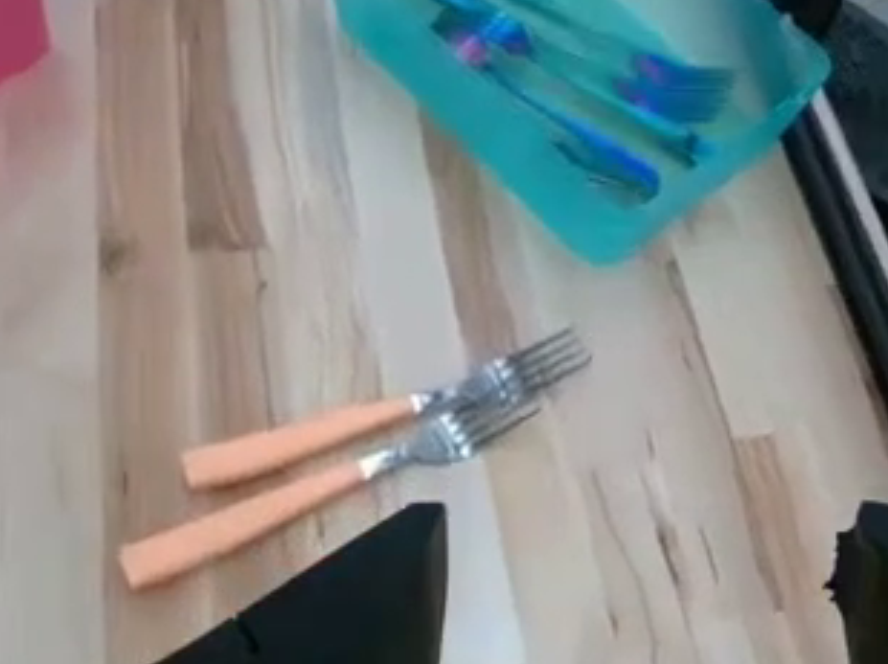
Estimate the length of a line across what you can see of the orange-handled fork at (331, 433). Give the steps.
Actual size ≈ 20.7 cm
Edge pixels: (186, 480), (583, 353)
Size in pixels = √((583 - 186)² + (480 - 353)²) = 417 px
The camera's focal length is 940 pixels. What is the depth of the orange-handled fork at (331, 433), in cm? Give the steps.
Depth = focal length × actual size / size in pixels = 940 × 20.7 / 417 = 46.7 cm
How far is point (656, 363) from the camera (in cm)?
50.7
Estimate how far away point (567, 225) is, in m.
0.513
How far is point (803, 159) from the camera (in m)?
0.589
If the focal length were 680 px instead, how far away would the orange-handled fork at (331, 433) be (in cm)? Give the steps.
Depth = focal length × actual size / size in pixels = 680 × 20.7 / 417 = 33.8 cm
